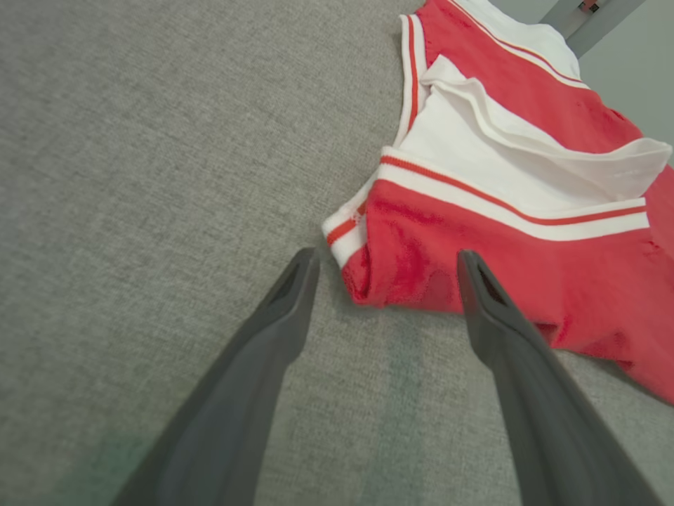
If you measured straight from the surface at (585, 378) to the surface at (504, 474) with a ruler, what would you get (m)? 0.062
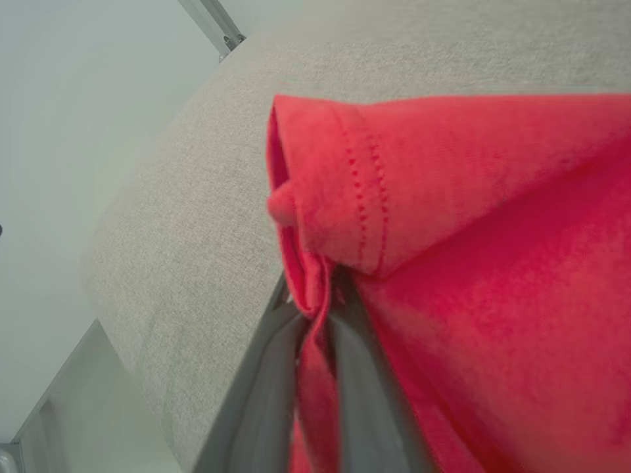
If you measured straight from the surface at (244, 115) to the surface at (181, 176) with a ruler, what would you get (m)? 0.093
